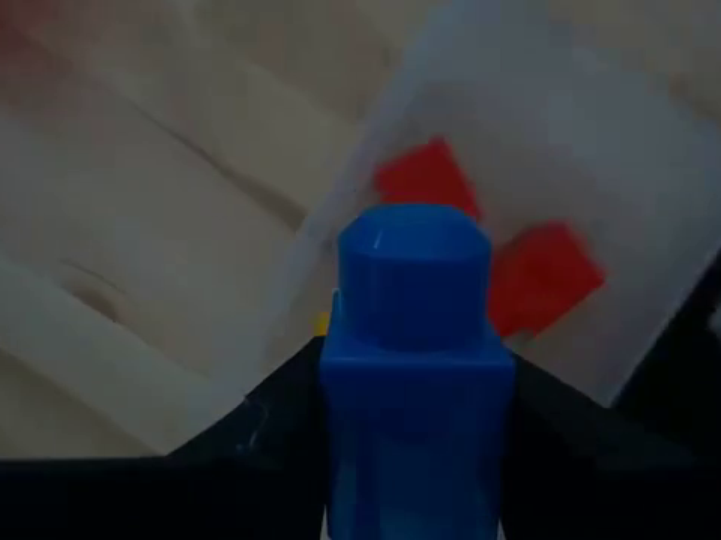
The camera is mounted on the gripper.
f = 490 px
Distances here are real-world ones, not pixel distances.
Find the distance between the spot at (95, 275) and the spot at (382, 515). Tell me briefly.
About 200 millimeters, straight-line.
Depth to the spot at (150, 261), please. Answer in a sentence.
I'd estimate 233 millimeters.
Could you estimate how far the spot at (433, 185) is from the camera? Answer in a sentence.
The camera is 198 millimeters from the spot at (433, 185).
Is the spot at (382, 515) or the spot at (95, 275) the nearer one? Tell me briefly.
The spot at (382, 515).
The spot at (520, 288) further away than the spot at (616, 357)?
No
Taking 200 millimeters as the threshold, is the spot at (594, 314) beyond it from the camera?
Yes
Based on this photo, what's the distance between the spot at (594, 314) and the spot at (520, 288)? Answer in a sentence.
The distance is about 58 millimeters.
